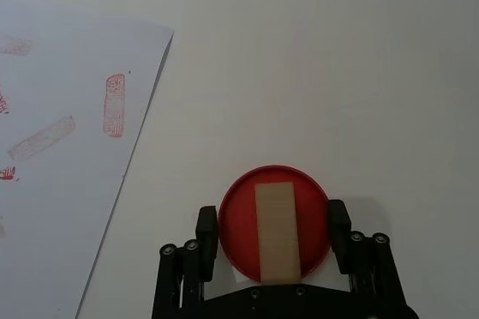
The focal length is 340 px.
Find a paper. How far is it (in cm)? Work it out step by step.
Position in the image: (72, 76)
Edges: (80, 15), (80, 299)
Size in the image = 299 - 15 = 284 px
Physical size ~ 19.3 cm
Depth = focal length * physical size / size in the image = 340 * 19.3 / 284 = 23.1 cm
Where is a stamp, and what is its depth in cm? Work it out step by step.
Position in the image: (44, 139)
Edges: (11, 157), (74, 121)
Size in the image = sqrt((74 - 11)**2 + (157 - 121)**2) = 73 px
Physical size ~ 4.5 cm
Depth = focal length * physical size / size in the image = 340 * 4.5 / 73 = 21.0 cm
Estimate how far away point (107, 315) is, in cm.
19.5
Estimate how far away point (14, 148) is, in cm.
21.7
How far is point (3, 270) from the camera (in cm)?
20.0
